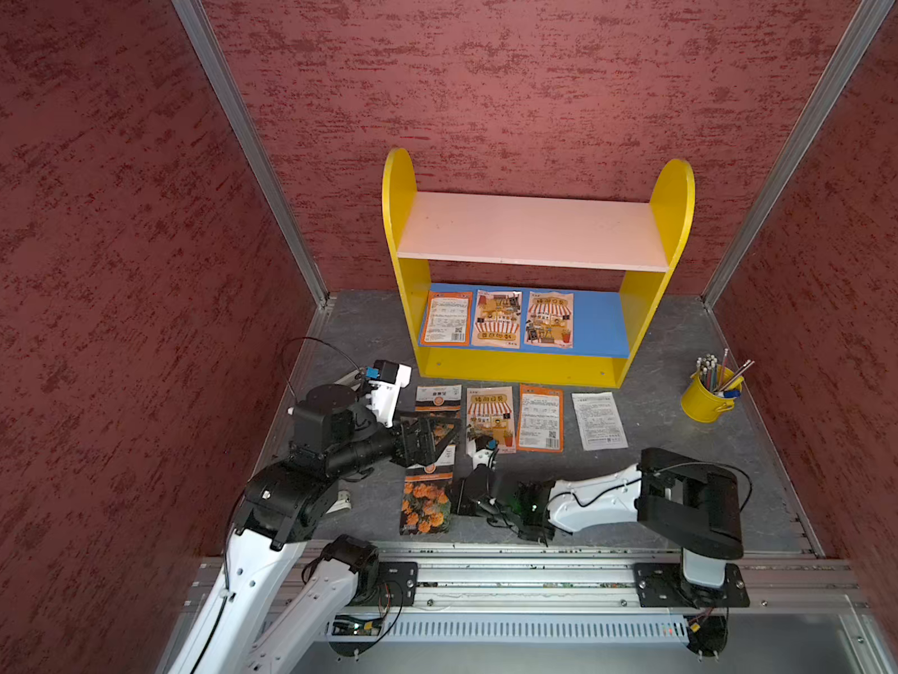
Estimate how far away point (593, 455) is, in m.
0.922
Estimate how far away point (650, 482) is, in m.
0.512
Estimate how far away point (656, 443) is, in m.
0.942
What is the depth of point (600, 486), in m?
0.552
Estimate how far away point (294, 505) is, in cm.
43.5
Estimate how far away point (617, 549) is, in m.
0.816
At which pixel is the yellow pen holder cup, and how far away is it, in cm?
(704, 406), 91.1 cm
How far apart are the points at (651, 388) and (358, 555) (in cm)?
75.5
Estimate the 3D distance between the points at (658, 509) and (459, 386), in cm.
62.8
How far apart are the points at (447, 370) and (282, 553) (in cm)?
64.6
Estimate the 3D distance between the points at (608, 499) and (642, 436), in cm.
47.5
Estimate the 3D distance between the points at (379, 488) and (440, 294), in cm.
47.4
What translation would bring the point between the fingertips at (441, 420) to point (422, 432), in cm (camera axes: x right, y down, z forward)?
-1.5, -0.1, -8.2
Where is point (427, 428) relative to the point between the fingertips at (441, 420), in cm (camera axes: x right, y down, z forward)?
-0.5, -1.1, -10.0
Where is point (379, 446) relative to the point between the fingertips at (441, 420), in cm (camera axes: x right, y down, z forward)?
-7.0, 1.2, -10.4
